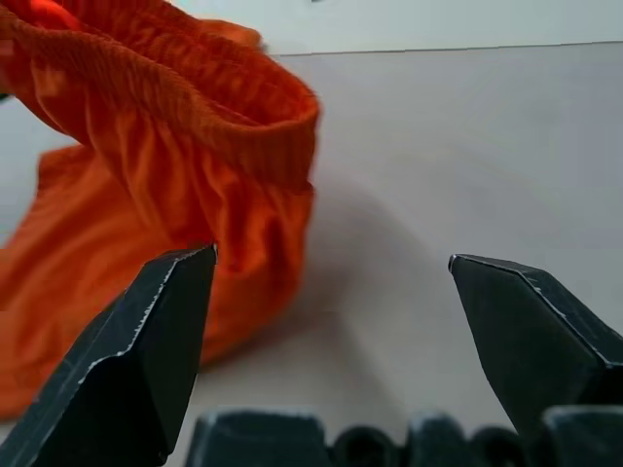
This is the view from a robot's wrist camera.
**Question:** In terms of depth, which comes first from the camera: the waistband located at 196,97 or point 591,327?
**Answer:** It looks like point 591,327 is nearer.

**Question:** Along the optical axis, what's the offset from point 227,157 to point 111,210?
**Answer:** Around 0.108 m, I think.

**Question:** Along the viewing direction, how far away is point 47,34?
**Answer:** Approximately 0.158 m.

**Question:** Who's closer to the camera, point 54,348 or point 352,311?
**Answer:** Point 352,311, by the look of it.

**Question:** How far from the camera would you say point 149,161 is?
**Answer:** It's about 0.182 m away.

